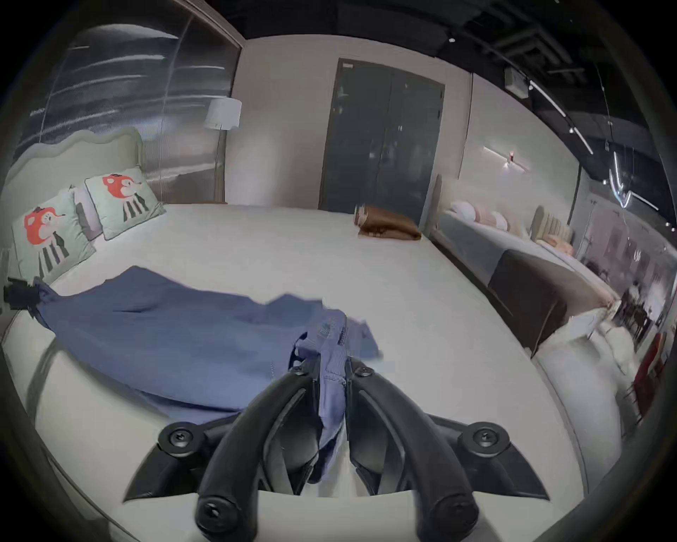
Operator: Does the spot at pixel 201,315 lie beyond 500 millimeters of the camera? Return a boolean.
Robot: False
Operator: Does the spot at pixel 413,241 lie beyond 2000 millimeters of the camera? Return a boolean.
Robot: False
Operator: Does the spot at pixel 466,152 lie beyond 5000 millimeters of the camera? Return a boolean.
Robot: False
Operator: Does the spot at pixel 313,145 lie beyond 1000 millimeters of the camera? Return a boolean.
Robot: True
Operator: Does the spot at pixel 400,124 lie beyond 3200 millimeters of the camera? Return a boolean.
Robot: False
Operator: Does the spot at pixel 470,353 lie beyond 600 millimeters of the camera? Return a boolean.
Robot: False
